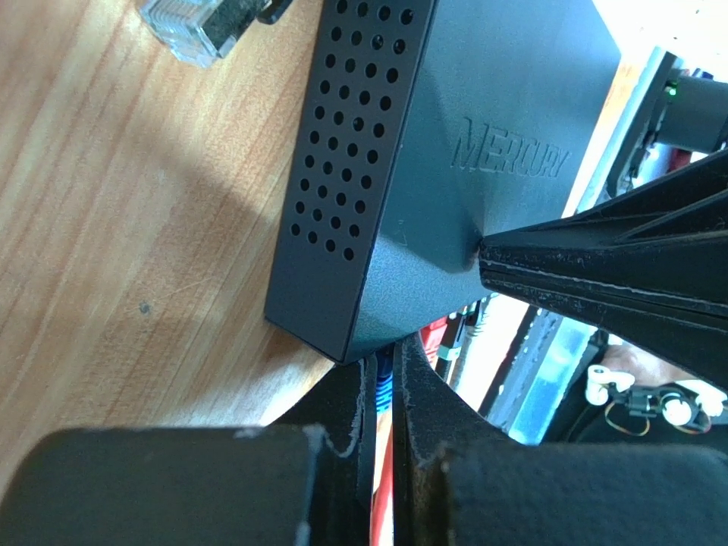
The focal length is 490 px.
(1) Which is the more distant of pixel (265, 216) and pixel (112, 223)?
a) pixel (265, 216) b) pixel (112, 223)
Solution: a
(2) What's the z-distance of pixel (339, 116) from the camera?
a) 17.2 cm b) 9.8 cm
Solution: b
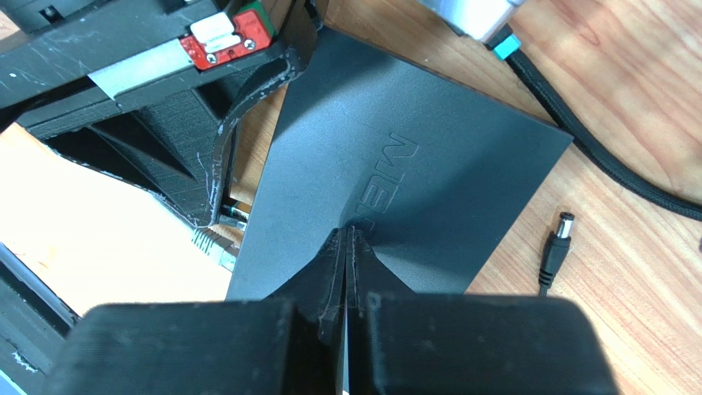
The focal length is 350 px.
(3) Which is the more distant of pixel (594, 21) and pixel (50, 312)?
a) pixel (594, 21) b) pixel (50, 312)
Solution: b
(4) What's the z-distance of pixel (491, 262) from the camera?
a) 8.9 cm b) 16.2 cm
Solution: b
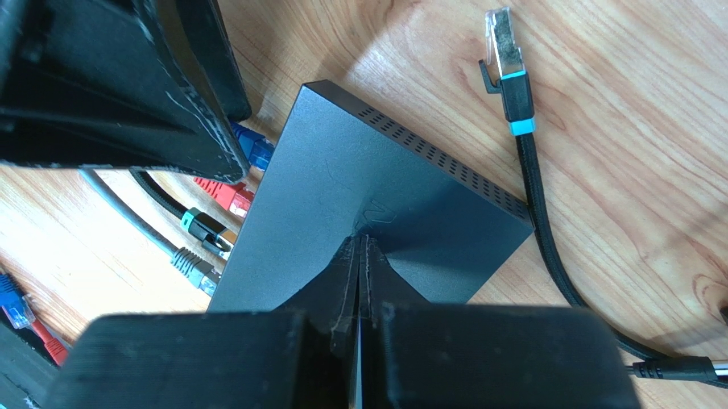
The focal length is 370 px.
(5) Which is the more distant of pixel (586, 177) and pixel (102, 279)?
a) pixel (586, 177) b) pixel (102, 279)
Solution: b
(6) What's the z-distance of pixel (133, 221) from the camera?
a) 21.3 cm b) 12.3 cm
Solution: a
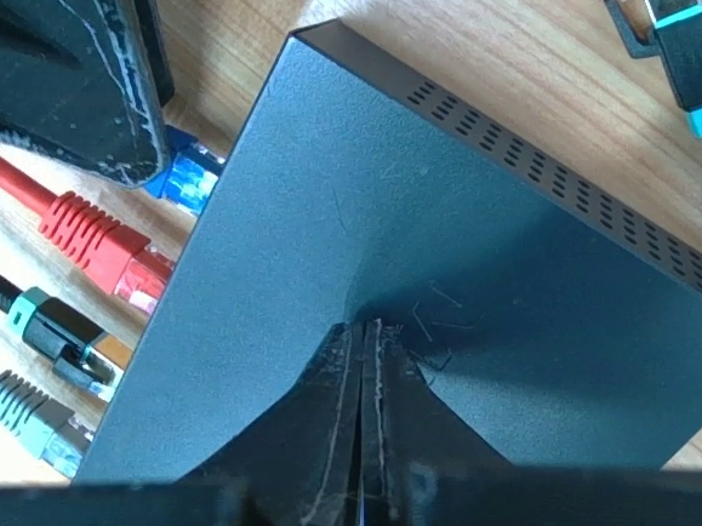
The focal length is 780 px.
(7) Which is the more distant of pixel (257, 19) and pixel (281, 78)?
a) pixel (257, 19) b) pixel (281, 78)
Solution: a
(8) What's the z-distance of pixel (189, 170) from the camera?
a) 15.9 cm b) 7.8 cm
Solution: a
